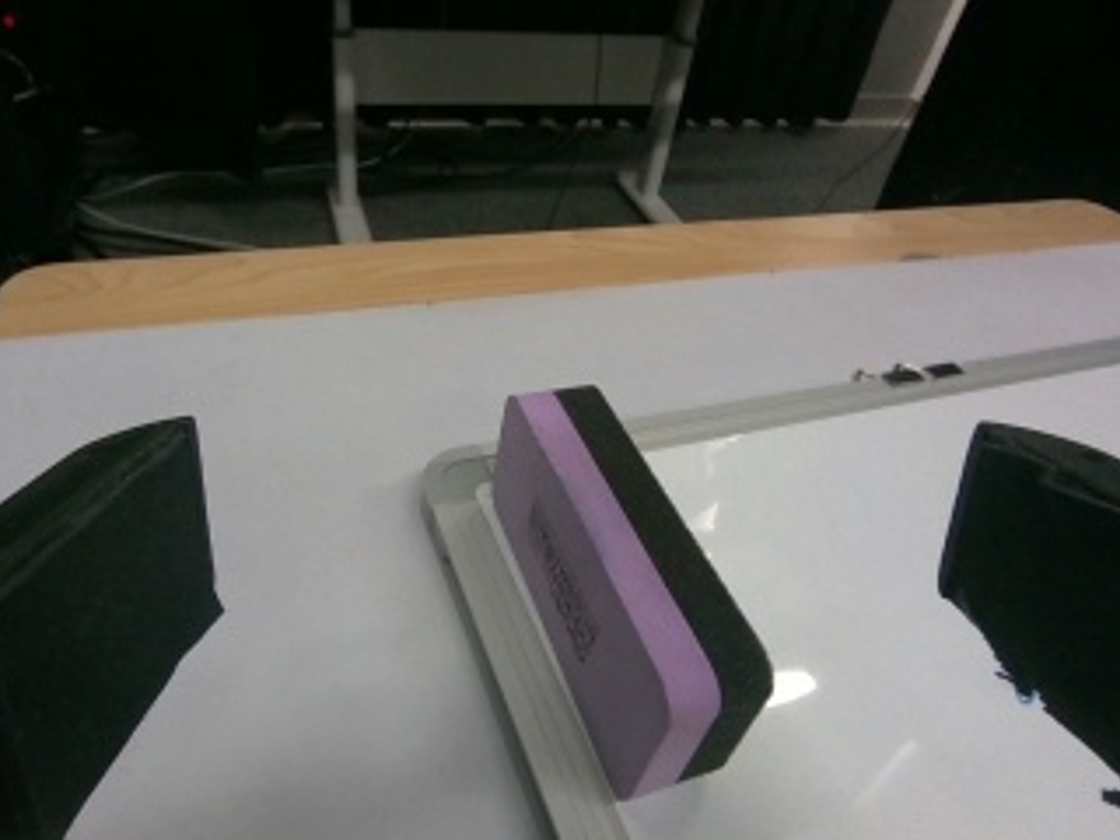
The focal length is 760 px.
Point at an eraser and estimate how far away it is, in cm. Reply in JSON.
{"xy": [659, 656], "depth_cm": 16.6}
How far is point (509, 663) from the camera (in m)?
0.22
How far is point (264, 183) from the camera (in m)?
1.85
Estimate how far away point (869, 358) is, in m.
0.37
